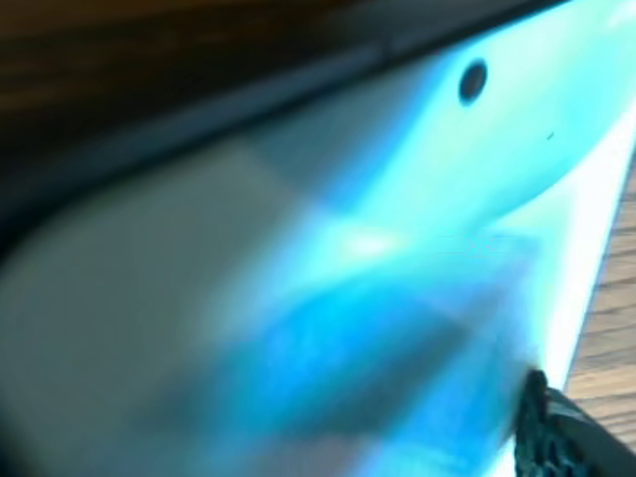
Q1. does the spot at (358, 92) exceed 40mm in distance from the camera
Return a boolean.
A1. True

Q2. Estimate how far the spot at (68, 179) lies from the spot at (95, 286) in the physical scene. I need it in mm.
A2. 12mm

Q3. Guess how far the spot at (438, 129) is from the lens. I need it in mm.
A3. 65mm

Q4. Compute the depth of the spot at (68, 179) in camera coordinates. I need it in mm.
A4. 65mm

Q5. How far off is the spot at (59, 238) from whoever took this picture, in mm?
A5. 66mm

